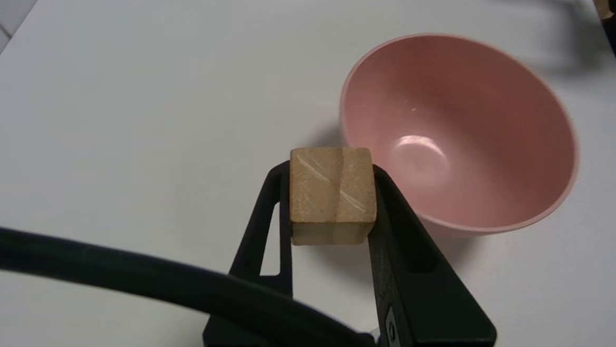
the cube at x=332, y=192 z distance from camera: 12.5 centimetres
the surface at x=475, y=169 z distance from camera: 26.9 centimetres
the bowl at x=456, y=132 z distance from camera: 28.1 centimetres
